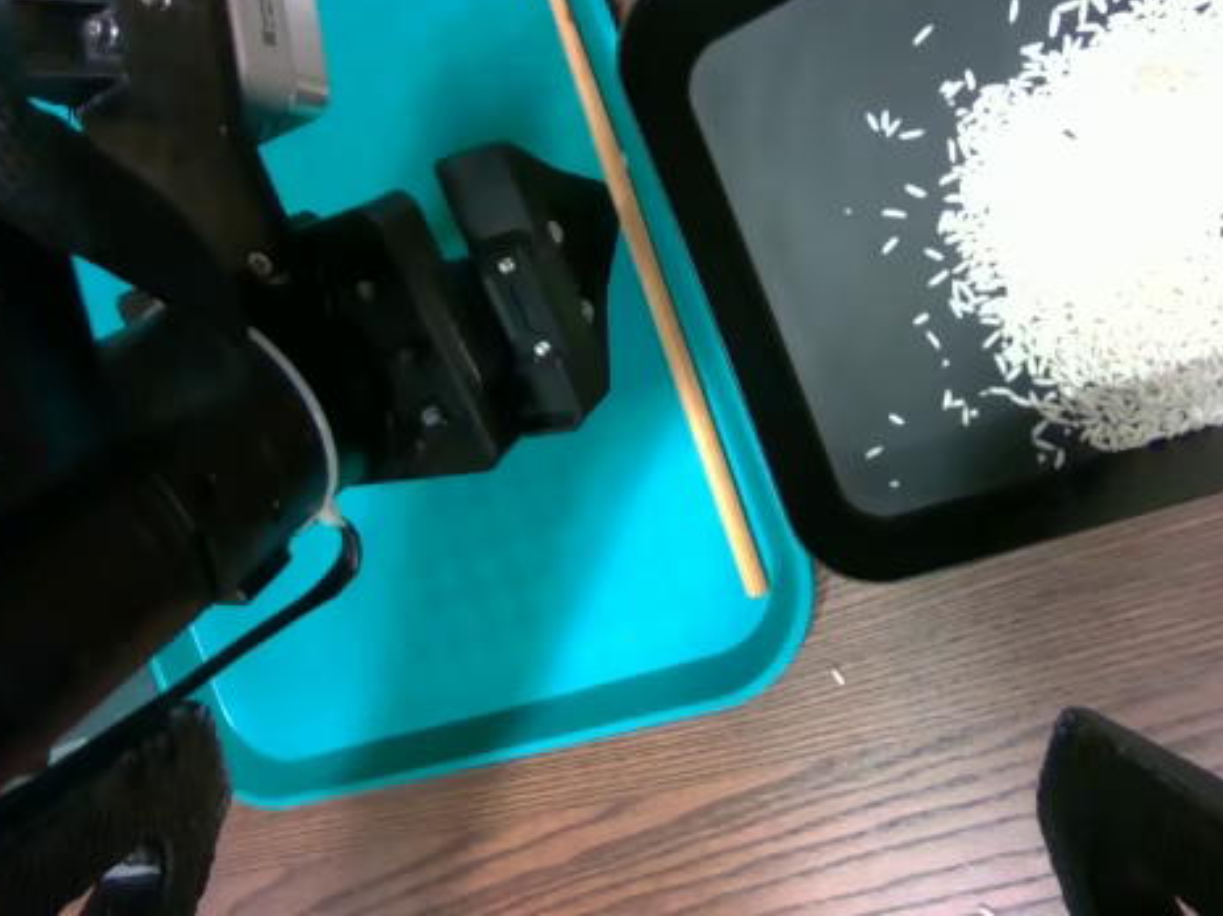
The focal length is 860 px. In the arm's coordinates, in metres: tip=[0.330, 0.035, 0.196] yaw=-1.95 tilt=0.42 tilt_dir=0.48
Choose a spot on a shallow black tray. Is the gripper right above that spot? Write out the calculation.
Shallow black tray: at (850, 538)
Where the gripper would land: (826, 455)
Gap right in the picture ~ 0.009 m
Gap up in the picture ~ -0.026 m
Picture right, in the arm's axes = (cos(yaw), sin(yaw)) = (cos(-1.95), sin(-1.95)) = (-0.370, -0.929)
Picture up, in the arm's axes = (-sin(yaw), cos(yaw)) = (0.929, -0.370)
Move = gap right * picture right + gap up * picture up = 0.009 * (-0.370, -0.929) + (-0.026) * (0.929, -0.370) = (-0.027, 0.001) m
Goal = tip + move = (0.330, 0.035) + (-0.027, 0.001) = (0.303, 0.036) m
Distance to move = sqrt((-0.027)**2 + 0.001**2) = 0.027 m
Lined up (within 0.02 m)? 0.027 >= 0.02, so no
